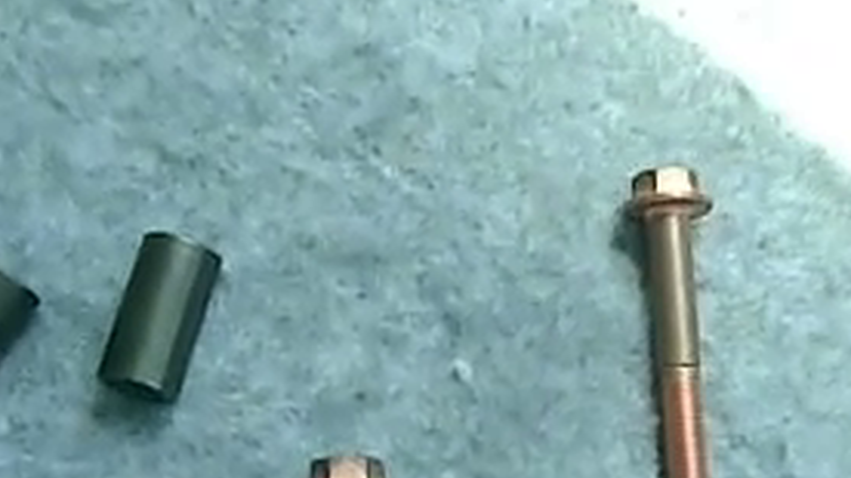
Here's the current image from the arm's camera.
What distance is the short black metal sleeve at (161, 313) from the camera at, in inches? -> roughly 12 in
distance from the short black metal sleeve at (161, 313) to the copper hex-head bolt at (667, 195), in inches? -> roughly 4 in
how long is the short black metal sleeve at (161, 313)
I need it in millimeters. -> roughly 34 mm
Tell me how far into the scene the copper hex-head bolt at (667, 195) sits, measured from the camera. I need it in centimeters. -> roughly 31 cm
